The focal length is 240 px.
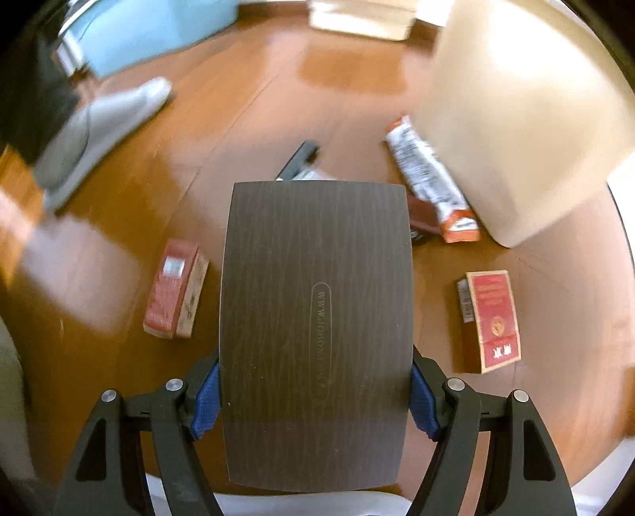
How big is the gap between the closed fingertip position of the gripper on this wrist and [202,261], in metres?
0.11

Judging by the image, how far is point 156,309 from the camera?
154 millimetres

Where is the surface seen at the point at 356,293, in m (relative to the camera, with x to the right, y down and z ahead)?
(0.016, 0.009, 0.096)

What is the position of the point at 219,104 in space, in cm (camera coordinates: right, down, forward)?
(-13.0, -22.5, 25.5)

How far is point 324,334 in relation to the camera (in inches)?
3.65

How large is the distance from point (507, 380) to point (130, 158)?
49.3cm

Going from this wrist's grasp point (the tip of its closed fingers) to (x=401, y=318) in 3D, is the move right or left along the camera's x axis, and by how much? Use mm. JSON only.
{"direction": "right", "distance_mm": 34}

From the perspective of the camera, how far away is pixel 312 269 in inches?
3.82

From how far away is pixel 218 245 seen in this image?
19.1 centimetres

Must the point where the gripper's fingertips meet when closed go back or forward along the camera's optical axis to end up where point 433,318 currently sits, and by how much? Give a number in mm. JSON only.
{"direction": "forward", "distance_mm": 44}

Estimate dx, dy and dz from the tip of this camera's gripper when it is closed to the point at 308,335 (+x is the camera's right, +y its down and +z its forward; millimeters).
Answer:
(-4, -12, -37)

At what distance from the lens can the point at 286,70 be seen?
0.29m

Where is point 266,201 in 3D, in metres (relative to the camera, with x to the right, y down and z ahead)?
(-0.022, -0.030, 0.102)

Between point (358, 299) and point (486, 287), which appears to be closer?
point (358, 299)

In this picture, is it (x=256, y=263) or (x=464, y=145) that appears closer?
(x=256, y=263)

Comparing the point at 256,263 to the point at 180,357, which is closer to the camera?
the point at 256,263

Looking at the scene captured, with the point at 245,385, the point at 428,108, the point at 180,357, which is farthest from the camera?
the point at 428,108

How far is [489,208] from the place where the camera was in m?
0.19

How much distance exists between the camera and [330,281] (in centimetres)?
9.6

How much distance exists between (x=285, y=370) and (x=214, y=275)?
0.397ft

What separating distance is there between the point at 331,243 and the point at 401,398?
7.2cm

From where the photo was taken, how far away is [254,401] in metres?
0.09

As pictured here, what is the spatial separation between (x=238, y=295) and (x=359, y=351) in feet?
0.17

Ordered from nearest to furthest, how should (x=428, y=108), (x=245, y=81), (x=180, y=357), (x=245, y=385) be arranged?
(x=245, y=385), (x=180, y=357), (x=428, y=108), (x=245, y=81)

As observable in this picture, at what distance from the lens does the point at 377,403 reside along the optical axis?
0.288ft

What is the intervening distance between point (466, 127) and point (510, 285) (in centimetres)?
15.9

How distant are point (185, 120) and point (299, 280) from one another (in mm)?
304
